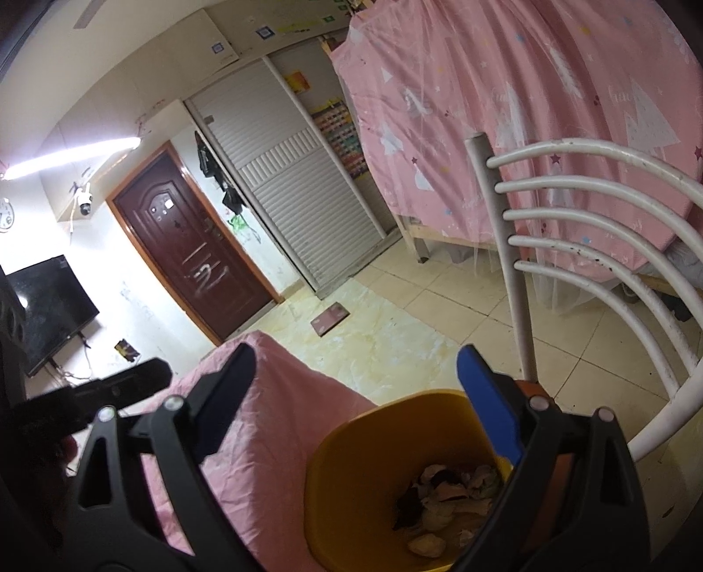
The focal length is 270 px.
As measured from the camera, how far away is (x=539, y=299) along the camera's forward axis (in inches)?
36.88

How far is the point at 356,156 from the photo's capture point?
2123mm

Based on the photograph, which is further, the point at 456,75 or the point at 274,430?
the point at 456,75

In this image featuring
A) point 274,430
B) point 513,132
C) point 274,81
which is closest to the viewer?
point 274,430

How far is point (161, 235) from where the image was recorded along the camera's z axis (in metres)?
2.175

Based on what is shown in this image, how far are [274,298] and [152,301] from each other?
52.80 inches

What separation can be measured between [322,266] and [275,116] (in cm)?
128.1

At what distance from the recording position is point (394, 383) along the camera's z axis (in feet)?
3.717

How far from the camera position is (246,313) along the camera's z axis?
267.6 cm

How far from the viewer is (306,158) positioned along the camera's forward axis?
1.936 m

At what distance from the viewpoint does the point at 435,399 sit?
0.277 m

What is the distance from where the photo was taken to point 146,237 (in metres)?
2.095

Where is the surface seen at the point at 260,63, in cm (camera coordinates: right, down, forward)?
(-77.9, -174.9, 159.3)

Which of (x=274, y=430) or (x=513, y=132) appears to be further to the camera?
(x=513, y=132)

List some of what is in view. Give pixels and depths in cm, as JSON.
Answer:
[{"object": "scraps", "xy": [444, 502], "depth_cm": 27.9}]

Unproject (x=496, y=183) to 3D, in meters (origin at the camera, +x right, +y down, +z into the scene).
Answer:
(0.172, -0.115, 0.286)

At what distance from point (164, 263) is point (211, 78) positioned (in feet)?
5.914

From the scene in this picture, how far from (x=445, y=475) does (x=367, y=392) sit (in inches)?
35.25
